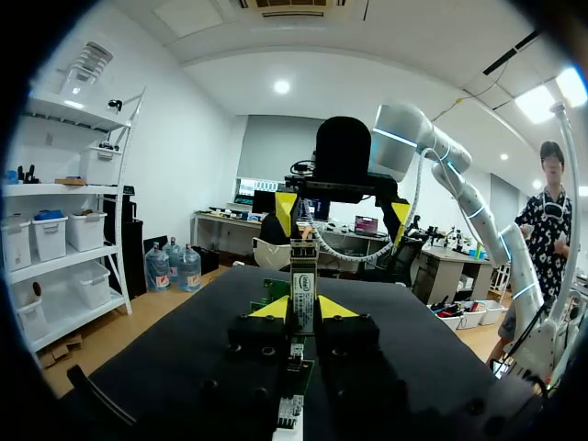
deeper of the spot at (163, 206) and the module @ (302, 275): spot at (163, 206)
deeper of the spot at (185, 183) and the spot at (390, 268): spot at (185, 183)
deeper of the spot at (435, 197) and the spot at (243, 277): spot at (435, 197)
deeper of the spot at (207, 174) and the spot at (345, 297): spot at (207, 174)
